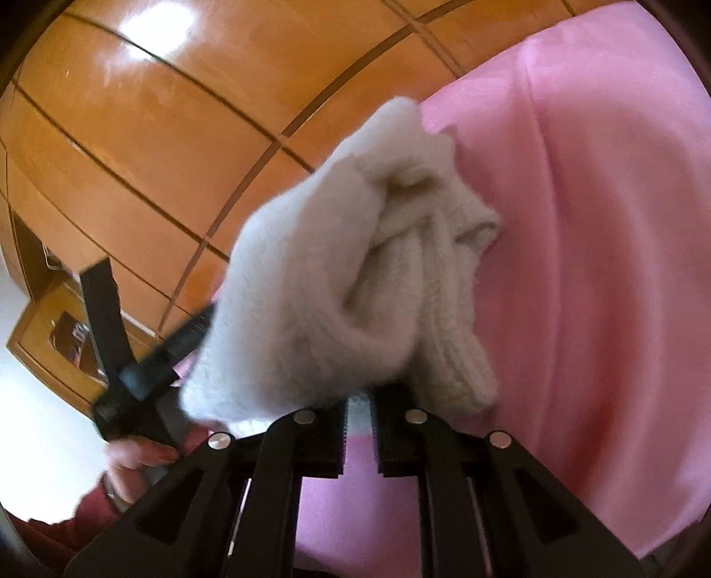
From the camera's viewpoint, is the spot at (497, 222) closer in than the spot at (420, 433)? nope
Which one's further back, the spot at (135, 275) or the spot at (544, 434)? the spot at (135, 275)
Looking at this photo, is the spot at (543, 210) farther from the camera than the spot at (317, 70)? nope
